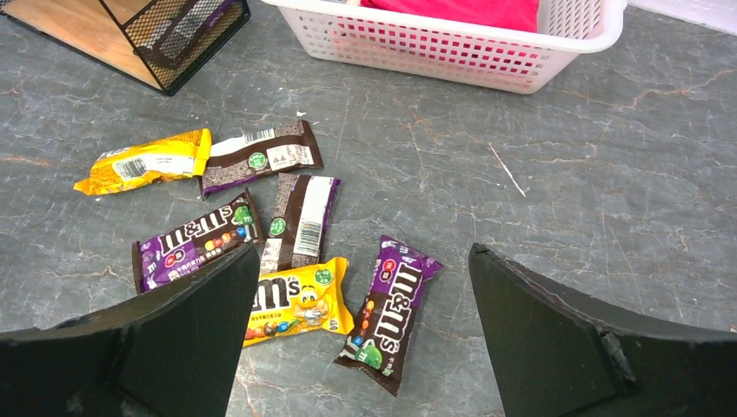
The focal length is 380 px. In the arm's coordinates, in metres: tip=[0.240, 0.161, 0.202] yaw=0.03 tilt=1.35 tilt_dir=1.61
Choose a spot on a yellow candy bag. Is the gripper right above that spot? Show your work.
Yellow candy bag: at (298, 303)
Going straight down, the gripper lands at: (370, 323)
Error right in the picture: about -0.059 m
Error up in the picture: about 0.017 m
Picture right, in the arm's axes = (cos(yaw), sin(yaw)) = (cos(0.03), sin(0.03)) = (1.000, 0.030)
Picture up, in the arm's axes = (-sin(yaw), cos(yaw)) = (-0.030, 1.000)
Move = error right * picture right + error up * picture up = -0.059 * (1.000, 0.030) + 0.017 * (-0.030, 1.000) = (-0.060, 0.015) m
New position = tip + move = (0.240, 0.161) + (-0.060, 0.015) = (0.180, 0.176) m
Distance to move = sqrt((-0.060)^2 + 0.015^2) = 0.062 m
Lined up (within 0.02 m)? 0.062 >= 0.02, so no
